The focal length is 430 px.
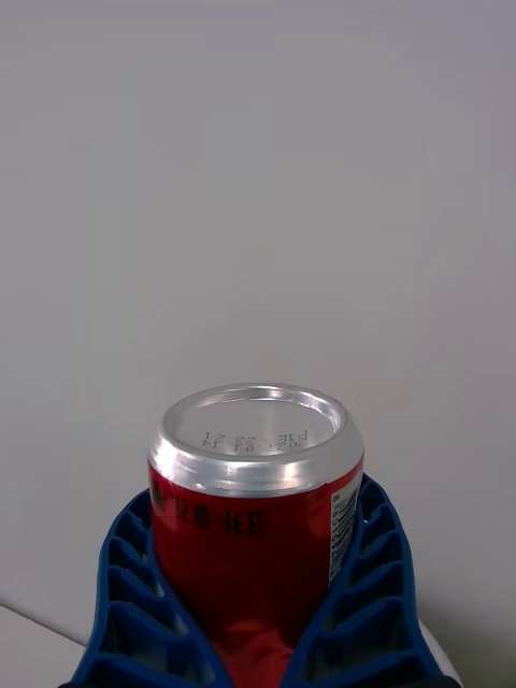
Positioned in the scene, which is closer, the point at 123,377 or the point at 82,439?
the point at 123,377

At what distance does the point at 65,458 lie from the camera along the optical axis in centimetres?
38.3

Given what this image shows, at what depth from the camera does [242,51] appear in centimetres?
21.9

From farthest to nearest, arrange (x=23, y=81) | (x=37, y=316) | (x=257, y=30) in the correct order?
1. (x=37, y=316)
2. (x=23, y=81)
3. (x=257, y=30)

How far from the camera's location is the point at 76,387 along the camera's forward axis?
34.8cm

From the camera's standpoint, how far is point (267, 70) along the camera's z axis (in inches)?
8.51

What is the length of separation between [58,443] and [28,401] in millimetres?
46

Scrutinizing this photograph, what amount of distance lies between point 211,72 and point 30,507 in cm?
42.7

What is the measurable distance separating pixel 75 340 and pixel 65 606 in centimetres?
34.4

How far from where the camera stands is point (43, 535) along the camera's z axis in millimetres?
438

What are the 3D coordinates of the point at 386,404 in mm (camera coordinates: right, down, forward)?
(77, 33, 245)

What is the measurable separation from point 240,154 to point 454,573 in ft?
0.932

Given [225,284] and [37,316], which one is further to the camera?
[37,316]

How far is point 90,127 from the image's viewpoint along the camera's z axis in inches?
10.68

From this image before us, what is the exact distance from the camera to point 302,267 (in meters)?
0.238

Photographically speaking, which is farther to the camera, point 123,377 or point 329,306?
point 123,377

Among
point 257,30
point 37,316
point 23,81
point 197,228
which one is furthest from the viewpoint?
point 37,316

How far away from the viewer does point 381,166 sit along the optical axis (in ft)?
0.689

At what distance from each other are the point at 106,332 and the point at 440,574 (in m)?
0.281

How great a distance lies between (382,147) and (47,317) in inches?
10.83

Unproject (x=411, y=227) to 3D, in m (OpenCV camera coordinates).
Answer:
(0.080, -0.061, 0.214)

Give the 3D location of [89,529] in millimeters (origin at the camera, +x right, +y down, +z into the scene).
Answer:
(-157, 175, 403)

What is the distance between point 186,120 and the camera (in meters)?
0.241
